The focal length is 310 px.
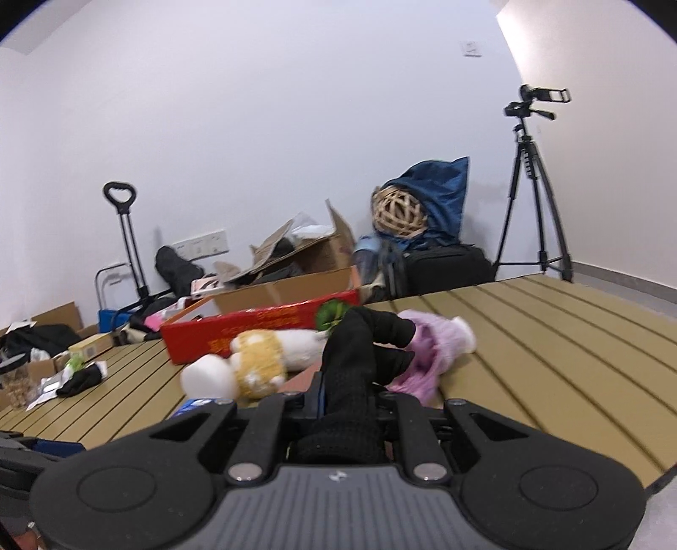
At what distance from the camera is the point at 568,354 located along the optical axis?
27.2cm

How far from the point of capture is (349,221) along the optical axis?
116.8 cm

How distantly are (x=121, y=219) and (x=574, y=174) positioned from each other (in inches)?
114.67

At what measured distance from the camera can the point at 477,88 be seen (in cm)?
101.1

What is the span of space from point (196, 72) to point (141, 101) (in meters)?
0.307

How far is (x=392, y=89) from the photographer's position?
1031 millimetres

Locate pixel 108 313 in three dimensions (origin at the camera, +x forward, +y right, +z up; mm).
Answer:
(1141, -1049, -34)

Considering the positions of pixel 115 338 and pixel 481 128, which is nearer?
pixel 115 338

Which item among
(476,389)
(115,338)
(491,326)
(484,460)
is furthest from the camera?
(115,338)

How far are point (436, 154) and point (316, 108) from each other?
0.506 m

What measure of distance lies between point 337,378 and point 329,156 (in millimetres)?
1163

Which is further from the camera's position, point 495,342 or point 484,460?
point 495,342

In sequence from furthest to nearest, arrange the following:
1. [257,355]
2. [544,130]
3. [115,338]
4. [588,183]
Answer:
[544,130]
[588,183]
[115,338]
[257,355]

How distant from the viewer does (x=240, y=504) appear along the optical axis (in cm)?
4.5

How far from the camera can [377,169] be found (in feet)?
3.664

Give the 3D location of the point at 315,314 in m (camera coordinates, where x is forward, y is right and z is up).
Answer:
(0.446, -0.036, -0.013)

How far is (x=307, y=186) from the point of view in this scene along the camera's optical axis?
1140 mm

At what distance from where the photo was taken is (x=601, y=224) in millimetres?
1721

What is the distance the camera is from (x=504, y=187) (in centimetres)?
111.8

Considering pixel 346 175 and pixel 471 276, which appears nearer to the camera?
pixel 471 276

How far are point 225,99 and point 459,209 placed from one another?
1.034 meters

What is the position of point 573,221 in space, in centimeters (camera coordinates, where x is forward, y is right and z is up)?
(203.4, 194.8, 70.8)

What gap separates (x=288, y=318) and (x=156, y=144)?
4.021ft
